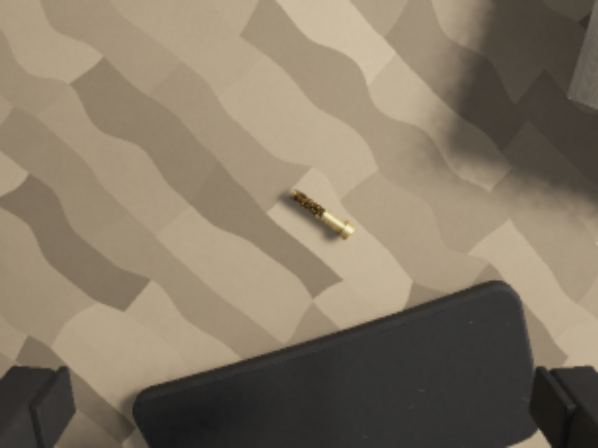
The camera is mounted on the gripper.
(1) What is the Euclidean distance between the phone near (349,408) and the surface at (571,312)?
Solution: 9 centimetres.
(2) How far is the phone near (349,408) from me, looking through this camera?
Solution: 22 centimetres.
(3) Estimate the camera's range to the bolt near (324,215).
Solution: 20 centimetres.
